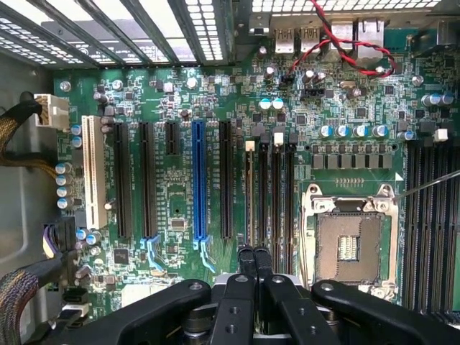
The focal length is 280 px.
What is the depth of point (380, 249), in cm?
22.1
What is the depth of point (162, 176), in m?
0.23
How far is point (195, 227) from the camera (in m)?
0.22
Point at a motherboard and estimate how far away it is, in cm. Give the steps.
Position in the image: (190, 164)
Edges: (57, 181), (412, 167)
Size in pixels = sqrt((412 - 57)^2 + (181 - 167)^2) = 355 px
True size ≈ 27.5 cm
Depth = focal length * true size / size in pixels = 280 * 27.5 / 355 = 21.7 cm
